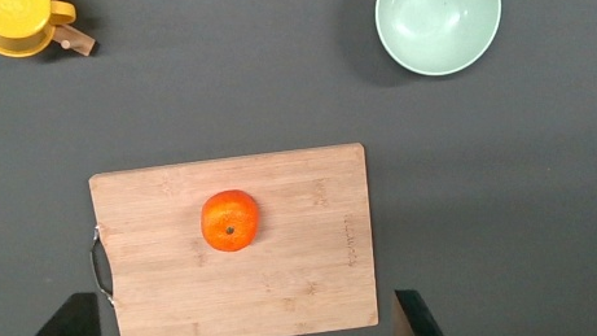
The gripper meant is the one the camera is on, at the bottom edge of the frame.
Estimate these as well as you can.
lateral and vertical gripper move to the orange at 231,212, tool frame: left 4.4 centimetres; down 5.8 centimetres
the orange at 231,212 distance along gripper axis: 38.6 centimetres
